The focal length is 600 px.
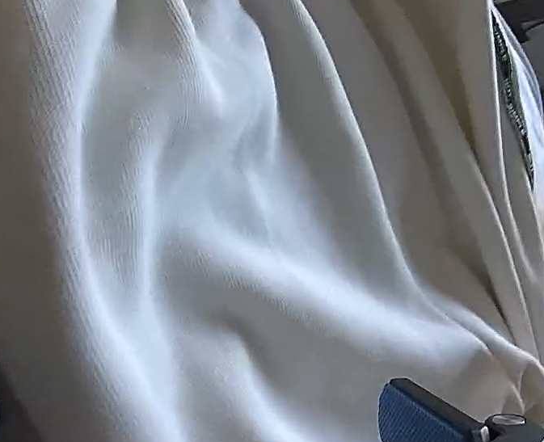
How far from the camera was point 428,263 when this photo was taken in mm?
332

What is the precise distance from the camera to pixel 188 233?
0.188 meters

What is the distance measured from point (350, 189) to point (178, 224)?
0.337ft

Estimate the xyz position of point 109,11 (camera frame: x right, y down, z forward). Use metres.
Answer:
(-0.046, -0.062, 0.165)

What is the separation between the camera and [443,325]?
1.030 ft

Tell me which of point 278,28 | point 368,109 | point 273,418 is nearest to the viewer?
point 273,418

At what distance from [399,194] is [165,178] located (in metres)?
0.173

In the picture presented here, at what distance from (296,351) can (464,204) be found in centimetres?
17.8

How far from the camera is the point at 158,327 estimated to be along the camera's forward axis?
173 mm

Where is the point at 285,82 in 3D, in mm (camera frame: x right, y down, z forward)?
(6, -57, 244)

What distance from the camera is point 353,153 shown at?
263mm

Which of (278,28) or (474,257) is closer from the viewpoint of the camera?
(278,28)

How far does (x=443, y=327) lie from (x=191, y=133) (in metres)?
0.192

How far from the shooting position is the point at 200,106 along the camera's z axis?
7.28 inches

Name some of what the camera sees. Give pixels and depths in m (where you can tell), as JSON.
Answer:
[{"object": "printed band", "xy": [513, 104]}, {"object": "white trousers", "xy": [225, 178], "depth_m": 0.206}]

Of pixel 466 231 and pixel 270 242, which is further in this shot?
pixel 466 231

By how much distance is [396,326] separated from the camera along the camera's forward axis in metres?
0.275

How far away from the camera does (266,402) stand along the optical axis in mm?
203
